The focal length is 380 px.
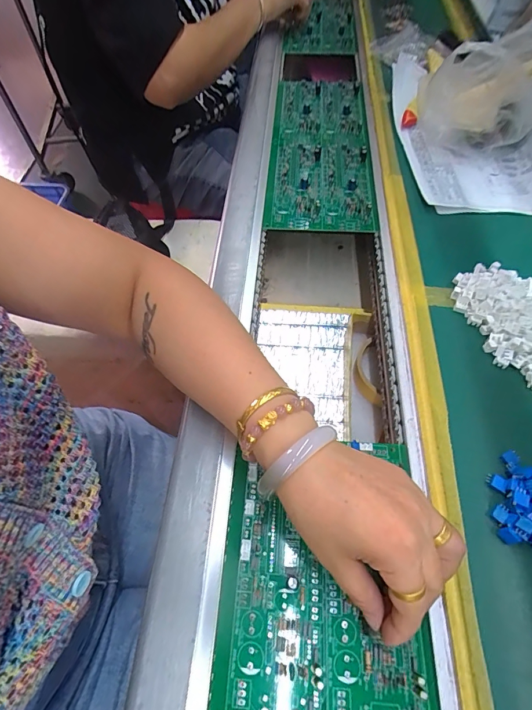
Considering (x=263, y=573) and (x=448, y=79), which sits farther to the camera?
(x=448, y=79)

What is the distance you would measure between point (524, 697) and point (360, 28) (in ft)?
3.41

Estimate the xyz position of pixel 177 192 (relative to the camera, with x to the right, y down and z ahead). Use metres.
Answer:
(-0.201, -0.368, 0.864)

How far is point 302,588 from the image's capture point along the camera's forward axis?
25.9 centimetres

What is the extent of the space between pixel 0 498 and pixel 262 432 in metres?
0.17

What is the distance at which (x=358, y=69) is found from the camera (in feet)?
2.27

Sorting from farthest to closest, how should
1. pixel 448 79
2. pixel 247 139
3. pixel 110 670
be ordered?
1. pixel 247 139
2. pixel 448 79
3. pixel 110 670

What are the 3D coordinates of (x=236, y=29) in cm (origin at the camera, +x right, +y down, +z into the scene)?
(-5.8, -63.4, 74.2)

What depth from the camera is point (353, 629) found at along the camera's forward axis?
0.809 ft

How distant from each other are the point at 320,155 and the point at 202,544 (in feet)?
1.61

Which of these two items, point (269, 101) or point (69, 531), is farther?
point (269, 101)

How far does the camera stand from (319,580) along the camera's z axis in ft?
0.86

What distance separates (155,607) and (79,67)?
0.95m

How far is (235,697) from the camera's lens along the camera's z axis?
0.757 ft

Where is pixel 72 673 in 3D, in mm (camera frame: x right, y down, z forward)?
(-169, 278, 332)

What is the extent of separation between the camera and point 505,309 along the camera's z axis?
341mm

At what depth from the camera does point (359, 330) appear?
467 millimetres

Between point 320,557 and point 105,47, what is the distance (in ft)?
2.68

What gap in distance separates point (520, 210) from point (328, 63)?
0.47 m

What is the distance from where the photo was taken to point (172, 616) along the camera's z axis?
0.795 feet

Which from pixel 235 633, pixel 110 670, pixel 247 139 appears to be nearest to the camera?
pixel 235 633

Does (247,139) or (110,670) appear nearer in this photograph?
(110,670)

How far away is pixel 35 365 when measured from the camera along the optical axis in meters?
0.27
